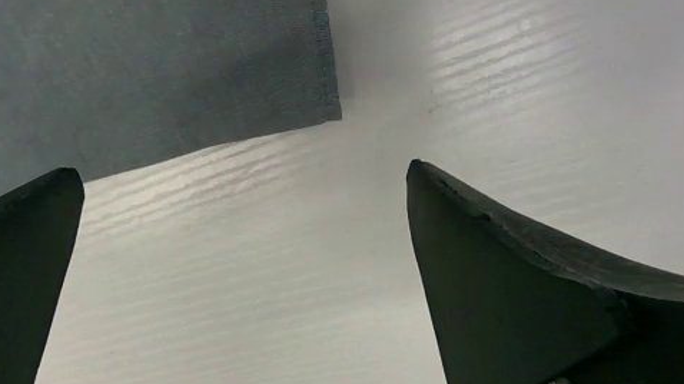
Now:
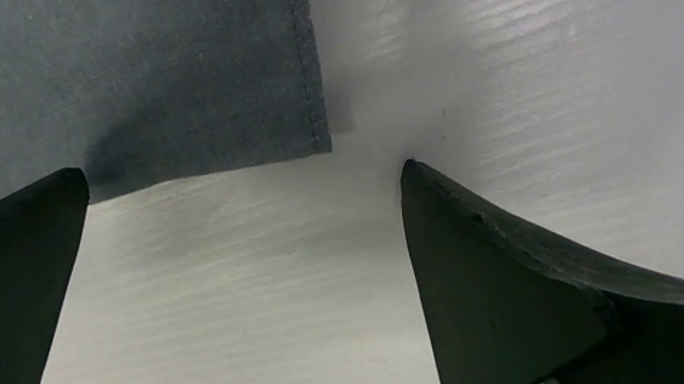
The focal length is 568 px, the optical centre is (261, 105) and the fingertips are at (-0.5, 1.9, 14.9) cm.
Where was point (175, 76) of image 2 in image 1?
[220, 59]
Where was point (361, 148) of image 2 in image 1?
[363, 116]
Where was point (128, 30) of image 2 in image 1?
[186, 23]
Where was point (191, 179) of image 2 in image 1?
[228, 145]
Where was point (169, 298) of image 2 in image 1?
[202, 253]
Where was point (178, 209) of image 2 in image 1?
[213, 173]
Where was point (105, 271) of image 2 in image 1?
[151, 227]
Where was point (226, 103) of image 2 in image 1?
[259, 80]
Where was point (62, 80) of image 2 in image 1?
[131, 63]
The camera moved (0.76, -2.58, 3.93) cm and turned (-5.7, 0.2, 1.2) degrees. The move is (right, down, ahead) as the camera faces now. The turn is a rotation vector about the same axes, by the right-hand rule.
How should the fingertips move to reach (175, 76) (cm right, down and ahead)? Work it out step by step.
In image 1: (220, 59)
Lens distortion: small
Corrected for the turn = (220, 59) rotated by (5.7, -0.2, -1.2) degrees = (216, 2)
Disparity in y = 2 − 76 = -74 px
Pixels from centre = 2 − 105 = -103 px
Depth = (focal length × move down − pixels from centre × move ahead) ÷ disparity = (568 × (-2.58) − (-103) × 3.93) ÷ (-74) = (-1465.44 − (-404.79)) ÷ (-74) = -1060.65 ÷ (-74) = 14.3 cm
Right of the camera = (x − centre x) × depth ÷ focal length = (175 − 261) × 14.3 ÷ 568 = -2.2 cm
Down from the camera = (y − centre y) × depth ÷ focal length = (76 − 105) × 14.3 ÷ 568 = -0.7 cm
Offset = (right, down, depth) − fingertips = (-2.2, -0.7, 14.3) − (-0.5, 1.9, 14.9) = (-1.7, -2.6, -0.6) cm
Between the fingers? no
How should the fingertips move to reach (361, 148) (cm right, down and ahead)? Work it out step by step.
In image 1: (363, 116)
Lens distortion: small
Corrected for the turn = (363, 116) rotated by (5.7, -0.2, -1.2) degrees = (361, 57)
Disparity in y = 57 − 148 = -91 px
Pixels from centre = 57 − 105 = -48 px
Depth = (focal length × move down − pixels from centre × move ahead) ÷ disparity = (568 × (-2.58) − (-48) × 3.93) ÷ (-91) = (-1465.44 − (-188.64)) ÷ (-91) = -1276.8 ÷ (-91) = 14.0 cm
Right of the camera = (x − centre x) × depth ÷ focal length = (361 − 261) × 14.0 ÷ 568 = 2.5 cm
Down from the camera = (y − centre y) × depth ÷ focal length = (148 − 105) × 14.0 ÷ 568 = 1.1 cm
Offset = (right, down, depth) − fingertips = (2.5, 1.1, 14.0) − (-0.5, 1.9, 14.9) = (3.0, -0.8, -0.9) cm
Between the fingers? maybe
